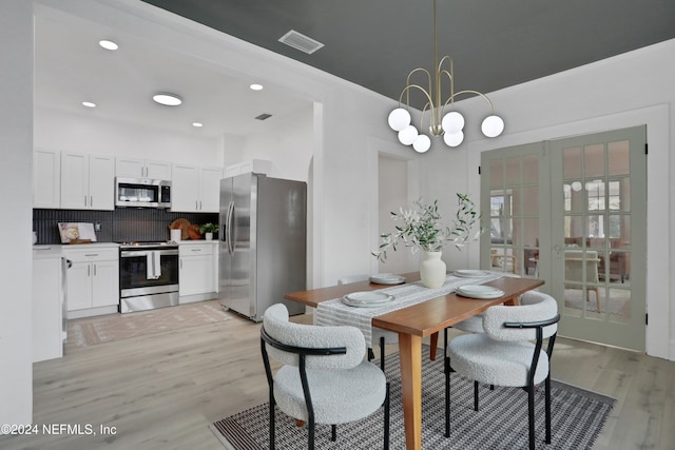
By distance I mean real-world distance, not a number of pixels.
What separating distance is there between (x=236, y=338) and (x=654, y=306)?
3.88 metres

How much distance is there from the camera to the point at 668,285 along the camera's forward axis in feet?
9.71

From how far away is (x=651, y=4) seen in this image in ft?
7.88

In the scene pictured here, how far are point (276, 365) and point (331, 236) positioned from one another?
1.39 metres

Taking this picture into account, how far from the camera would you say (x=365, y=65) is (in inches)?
133

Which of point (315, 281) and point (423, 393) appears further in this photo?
point (315, 281)

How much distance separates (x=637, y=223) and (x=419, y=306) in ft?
8.61

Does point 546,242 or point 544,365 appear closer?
point 544,365

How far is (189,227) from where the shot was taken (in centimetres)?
566

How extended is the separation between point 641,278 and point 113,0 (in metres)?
4.72

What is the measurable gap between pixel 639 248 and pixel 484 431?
2.40 m

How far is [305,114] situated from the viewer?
4.76 m

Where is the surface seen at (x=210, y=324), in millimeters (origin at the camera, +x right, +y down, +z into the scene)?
(-1506, 1175, 4090)

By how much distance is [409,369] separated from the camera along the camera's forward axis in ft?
5.08

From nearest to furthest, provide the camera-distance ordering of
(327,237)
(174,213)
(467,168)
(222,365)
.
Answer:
(222,365) < (327,237) < (467,168) < (174,213)

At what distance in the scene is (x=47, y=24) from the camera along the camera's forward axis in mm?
2711

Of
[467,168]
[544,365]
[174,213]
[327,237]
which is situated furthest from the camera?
[174,213]

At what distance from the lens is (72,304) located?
166 inches

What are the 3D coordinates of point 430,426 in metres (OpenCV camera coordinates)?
(0.54, 1.17, 2.00)

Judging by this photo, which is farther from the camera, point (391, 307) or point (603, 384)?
point (603, 384)

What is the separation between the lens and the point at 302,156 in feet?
15.8

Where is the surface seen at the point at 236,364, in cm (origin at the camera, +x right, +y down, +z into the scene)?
(-85, 117, 291)

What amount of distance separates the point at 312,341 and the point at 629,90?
12.1 feet
